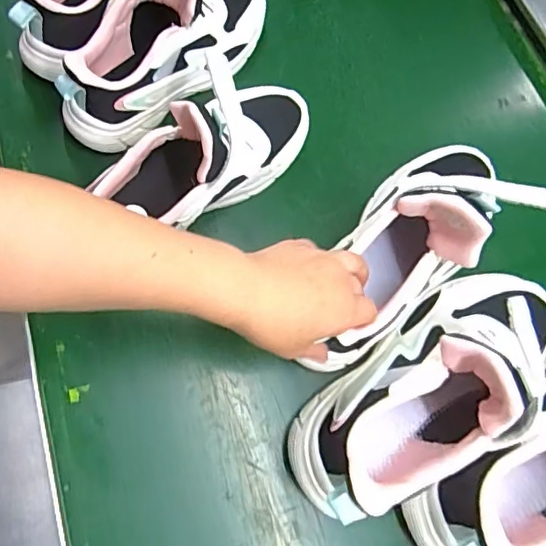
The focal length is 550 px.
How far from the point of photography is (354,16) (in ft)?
1.930

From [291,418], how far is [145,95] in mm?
293

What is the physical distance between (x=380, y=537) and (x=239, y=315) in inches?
9.17

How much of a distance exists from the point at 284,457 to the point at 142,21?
1.281 ft

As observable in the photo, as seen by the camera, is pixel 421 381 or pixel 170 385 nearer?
pixel 421 381

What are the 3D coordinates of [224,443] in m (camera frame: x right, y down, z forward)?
(-0.043, 0.127, 0.468)

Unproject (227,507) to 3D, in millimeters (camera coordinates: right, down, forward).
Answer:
(-40, 168, 459)

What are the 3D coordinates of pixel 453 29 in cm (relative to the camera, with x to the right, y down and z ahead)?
(19.6, -27.1, 60.0)

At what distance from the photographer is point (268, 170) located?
1.584 feet

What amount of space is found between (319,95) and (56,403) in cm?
37.6

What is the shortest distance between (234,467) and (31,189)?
0.950 feet

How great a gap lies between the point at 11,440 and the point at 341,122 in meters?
0.405

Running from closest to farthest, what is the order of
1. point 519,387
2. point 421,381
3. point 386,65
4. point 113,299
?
1. point 113,299
2. point 519,387
3. point 421,381
4. point 386,65

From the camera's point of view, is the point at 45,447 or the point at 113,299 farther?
the point at 45,447

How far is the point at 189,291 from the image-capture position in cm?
31.0

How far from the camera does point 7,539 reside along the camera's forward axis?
1.311 ft

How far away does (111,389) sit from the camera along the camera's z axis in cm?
46.3

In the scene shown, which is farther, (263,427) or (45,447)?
(263,427)

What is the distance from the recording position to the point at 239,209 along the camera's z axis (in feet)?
1.680

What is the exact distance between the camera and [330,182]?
1.770 feet

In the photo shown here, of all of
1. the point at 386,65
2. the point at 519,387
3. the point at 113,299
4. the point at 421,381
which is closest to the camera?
the point at 113,299

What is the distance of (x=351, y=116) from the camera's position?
1.839 ft

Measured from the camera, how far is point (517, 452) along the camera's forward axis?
0.425 meters
